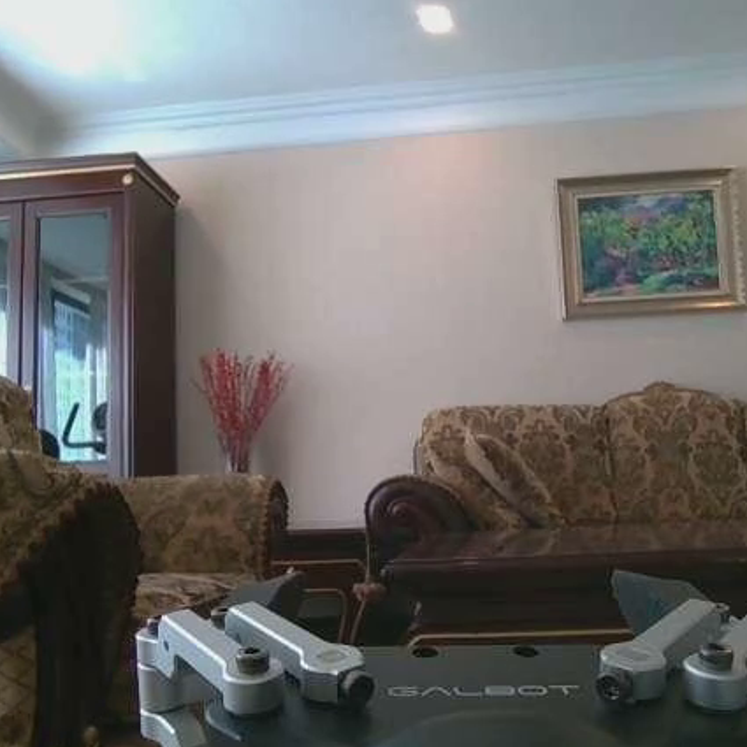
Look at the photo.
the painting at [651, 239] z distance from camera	2.93 m
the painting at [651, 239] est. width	0.75 m
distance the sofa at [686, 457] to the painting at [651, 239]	0.99 m
